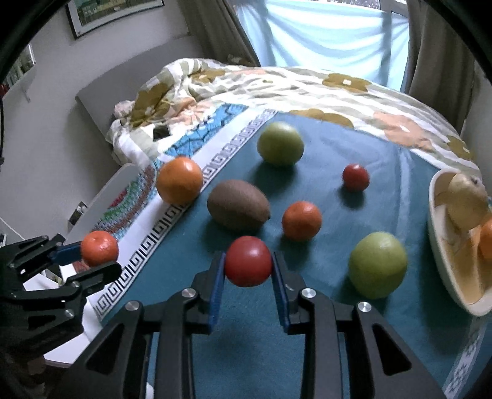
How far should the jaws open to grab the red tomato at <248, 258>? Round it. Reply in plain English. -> Looks like 0.03 metres.
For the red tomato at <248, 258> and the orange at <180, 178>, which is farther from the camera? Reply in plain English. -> That's the orange.
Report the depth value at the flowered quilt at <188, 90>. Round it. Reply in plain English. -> 0.85 metres from the camera.
